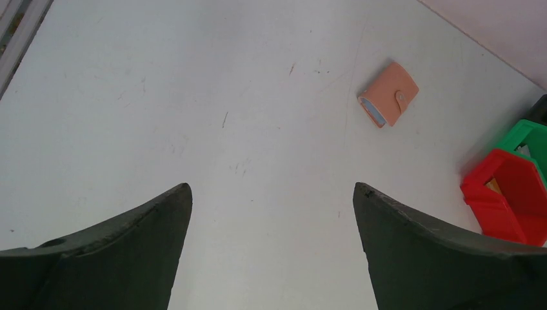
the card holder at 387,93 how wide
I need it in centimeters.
Looks like 8.0 centimeters.

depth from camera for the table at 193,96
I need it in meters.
Somewhere near 0.392 meters.

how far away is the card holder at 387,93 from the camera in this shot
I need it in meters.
It's 0.488 meters away.

